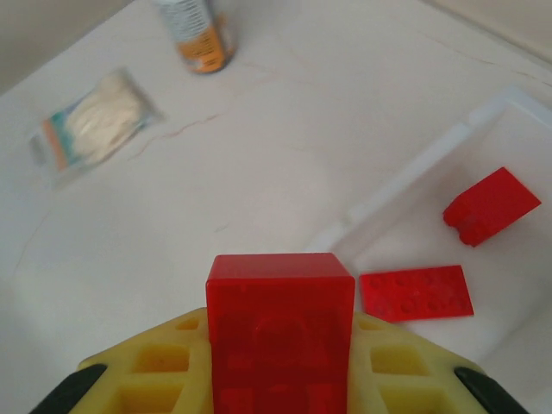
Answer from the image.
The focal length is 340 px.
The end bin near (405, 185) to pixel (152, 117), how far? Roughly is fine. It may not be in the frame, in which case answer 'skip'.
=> ~10 inches
